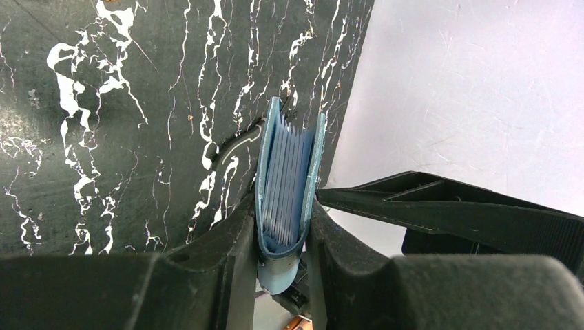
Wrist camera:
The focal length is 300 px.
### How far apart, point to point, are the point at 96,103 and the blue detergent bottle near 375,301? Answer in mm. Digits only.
not in frame

